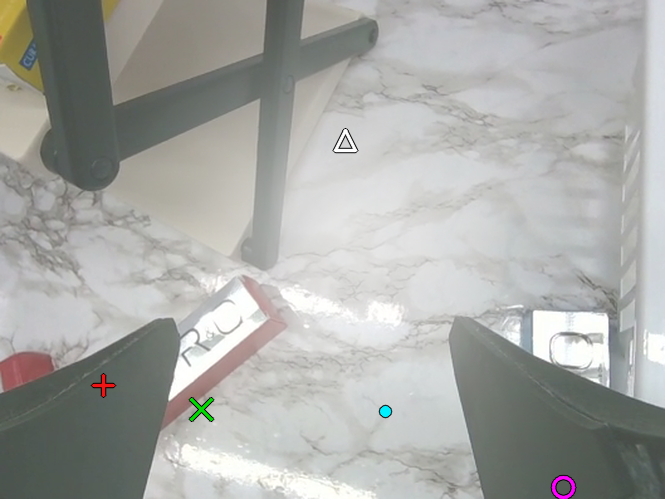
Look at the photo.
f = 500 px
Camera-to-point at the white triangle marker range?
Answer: 0.441 meters
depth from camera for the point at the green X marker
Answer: 0.421 meters
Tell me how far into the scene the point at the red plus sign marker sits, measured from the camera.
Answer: 0.100 meters
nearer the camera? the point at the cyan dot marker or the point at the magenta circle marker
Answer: The point at the magenta circle marker
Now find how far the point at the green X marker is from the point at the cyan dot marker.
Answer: 0.160 meters
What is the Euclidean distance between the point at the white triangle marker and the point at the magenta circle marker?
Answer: 0.389 meters
